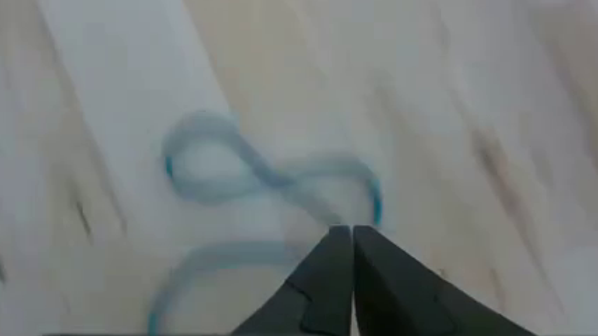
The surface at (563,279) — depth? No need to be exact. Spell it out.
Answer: seventeen centimetres
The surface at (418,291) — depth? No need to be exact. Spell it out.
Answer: seven centimetres
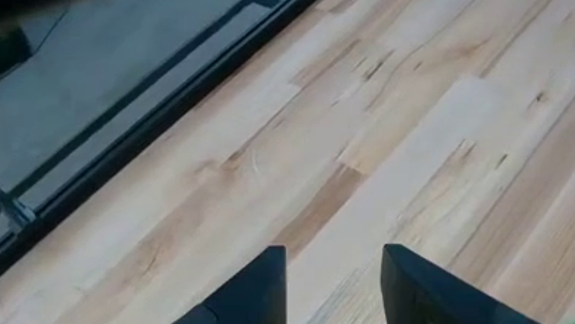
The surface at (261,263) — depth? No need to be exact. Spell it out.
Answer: nine centimetres
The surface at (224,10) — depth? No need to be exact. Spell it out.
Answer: two hundred forty-one centimetres
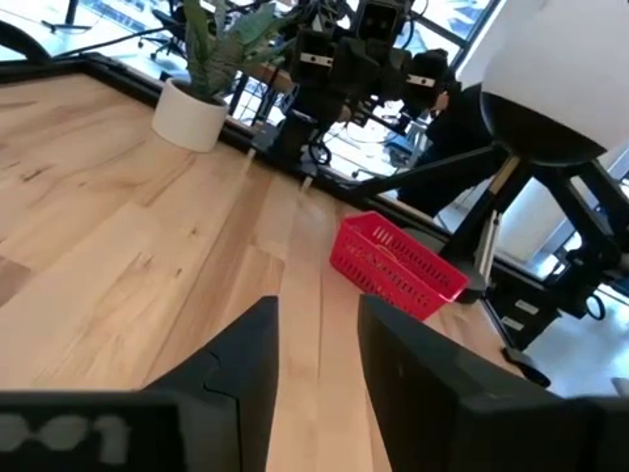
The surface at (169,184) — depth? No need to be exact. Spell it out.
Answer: fifty centimetres
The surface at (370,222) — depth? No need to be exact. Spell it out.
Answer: fifty-seven centimetres
